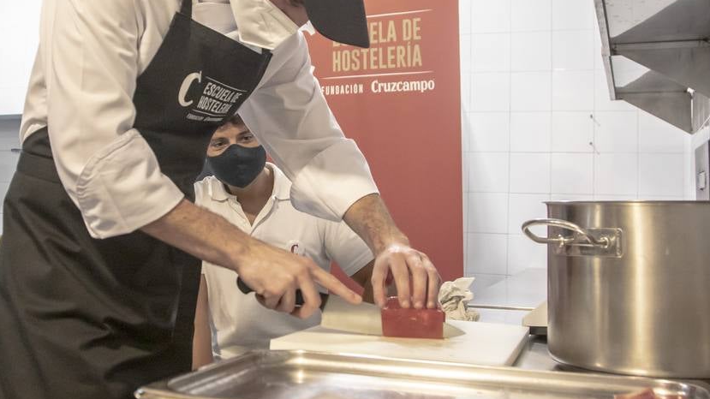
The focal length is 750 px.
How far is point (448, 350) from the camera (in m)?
1.08
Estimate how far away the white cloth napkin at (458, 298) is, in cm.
170.7
